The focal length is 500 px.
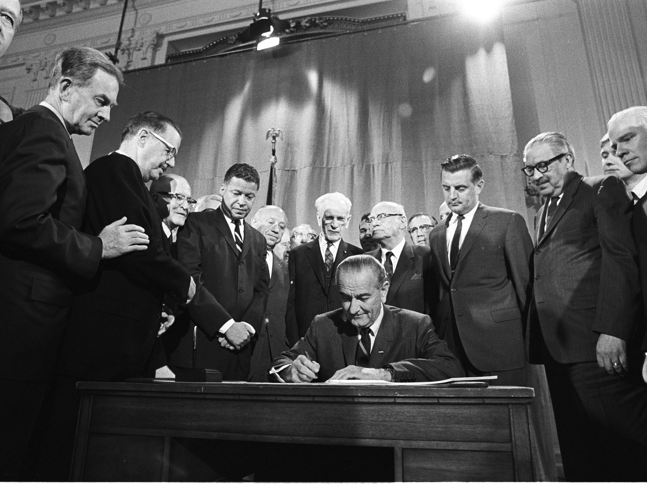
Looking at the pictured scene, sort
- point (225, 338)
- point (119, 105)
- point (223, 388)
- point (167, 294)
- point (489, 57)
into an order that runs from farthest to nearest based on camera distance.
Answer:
point (119, 105) → point (489, 57) → point (225, 338) → point (167, 294) → point (223, 388)

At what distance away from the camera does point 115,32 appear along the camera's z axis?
7.86m

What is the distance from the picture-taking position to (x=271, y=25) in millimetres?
5966

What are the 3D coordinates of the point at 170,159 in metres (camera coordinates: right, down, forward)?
(-0.67, -0.37, 2.21)

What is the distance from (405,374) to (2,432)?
1.25m

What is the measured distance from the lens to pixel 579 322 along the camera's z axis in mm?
2227

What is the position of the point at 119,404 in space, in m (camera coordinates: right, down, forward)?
(-0.58, 0.46, 1.45)

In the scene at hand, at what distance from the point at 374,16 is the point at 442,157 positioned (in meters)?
2.64

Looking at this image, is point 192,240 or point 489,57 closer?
point 192,240

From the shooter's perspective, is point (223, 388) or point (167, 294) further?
point (167, 294)

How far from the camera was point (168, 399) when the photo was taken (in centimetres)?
141

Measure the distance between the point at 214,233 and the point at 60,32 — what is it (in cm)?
723

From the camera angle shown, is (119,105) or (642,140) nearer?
(642,140)

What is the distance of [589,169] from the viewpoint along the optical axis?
5.10m

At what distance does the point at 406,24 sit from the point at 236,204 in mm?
4156

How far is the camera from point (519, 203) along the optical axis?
16.3ft

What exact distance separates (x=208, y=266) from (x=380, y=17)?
490cm

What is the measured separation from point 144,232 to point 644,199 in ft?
6.69

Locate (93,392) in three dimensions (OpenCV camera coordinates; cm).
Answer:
(-67, 44, 148)

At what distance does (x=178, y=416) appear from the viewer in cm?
138

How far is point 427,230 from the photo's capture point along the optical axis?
4.18 metres

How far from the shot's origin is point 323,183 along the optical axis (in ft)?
19.2

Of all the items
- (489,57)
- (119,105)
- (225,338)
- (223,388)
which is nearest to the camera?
(223,388)
